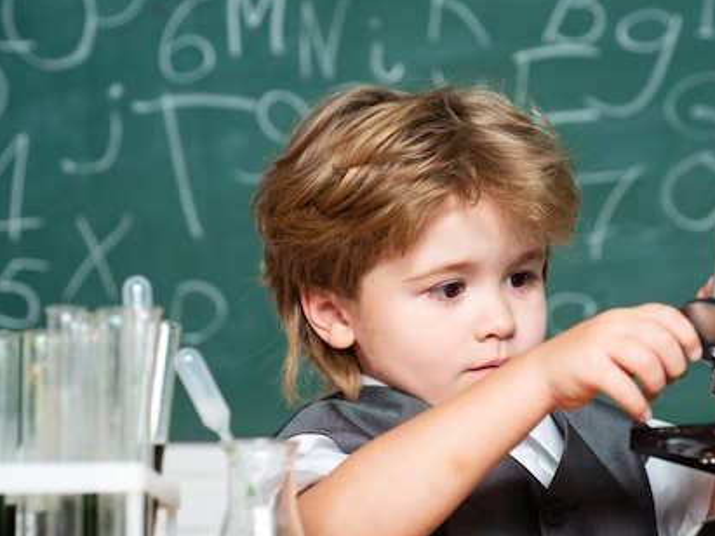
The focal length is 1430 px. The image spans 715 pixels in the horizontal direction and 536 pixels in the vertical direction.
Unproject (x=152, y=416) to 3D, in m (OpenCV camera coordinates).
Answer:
(-0.14, 0.10, 0.96)

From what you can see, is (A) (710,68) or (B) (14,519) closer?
(B) (14,519)

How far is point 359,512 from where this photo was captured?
1.14m

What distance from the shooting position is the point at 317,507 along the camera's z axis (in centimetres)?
116

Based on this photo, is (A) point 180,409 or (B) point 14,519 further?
(A) point 180,409

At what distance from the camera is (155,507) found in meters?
0.98

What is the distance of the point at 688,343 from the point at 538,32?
1.66 meters

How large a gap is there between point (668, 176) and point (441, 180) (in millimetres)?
1152

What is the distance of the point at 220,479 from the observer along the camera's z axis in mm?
2476

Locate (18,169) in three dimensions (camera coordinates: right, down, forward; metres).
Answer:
(-0.60, -0.17, 2.58)

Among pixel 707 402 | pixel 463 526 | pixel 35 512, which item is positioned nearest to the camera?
pixel 35 512

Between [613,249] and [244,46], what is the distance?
755mm

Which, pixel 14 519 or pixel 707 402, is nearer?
pixel 14 519

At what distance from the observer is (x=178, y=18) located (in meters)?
2.62

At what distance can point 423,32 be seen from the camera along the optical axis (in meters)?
2.58

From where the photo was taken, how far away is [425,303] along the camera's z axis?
4.75 feet

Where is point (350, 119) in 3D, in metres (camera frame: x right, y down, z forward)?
(-0.01, -0.16, 1.57)

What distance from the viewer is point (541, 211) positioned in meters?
1.49

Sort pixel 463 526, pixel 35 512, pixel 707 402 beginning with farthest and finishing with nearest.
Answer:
pixel 707 402 > pixel 463 526 > pixel 35 512

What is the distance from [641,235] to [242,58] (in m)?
0.78

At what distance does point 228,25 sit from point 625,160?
753 mm

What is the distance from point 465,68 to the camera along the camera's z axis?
2.56 meters

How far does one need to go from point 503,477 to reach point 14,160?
1.45m
